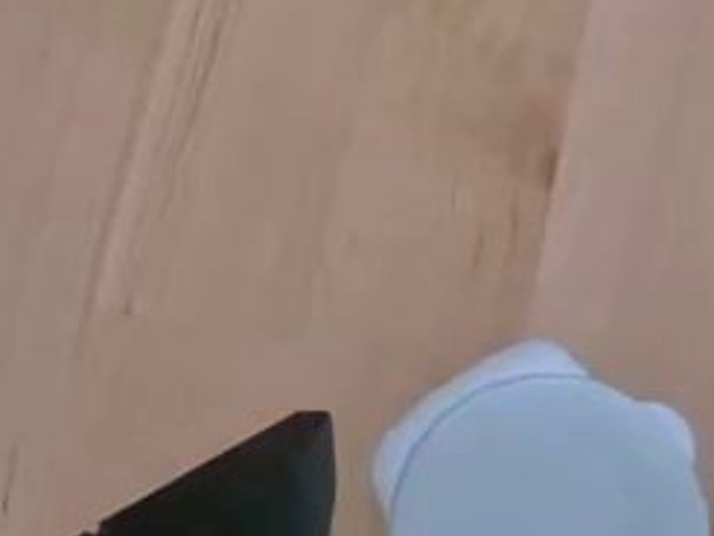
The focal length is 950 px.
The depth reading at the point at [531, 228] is 20 cm.
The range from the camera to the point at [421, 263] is 20 cm.
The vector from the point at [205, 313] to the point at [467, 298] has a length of 6 cm.
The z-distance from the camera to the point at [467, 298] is 20 cm.
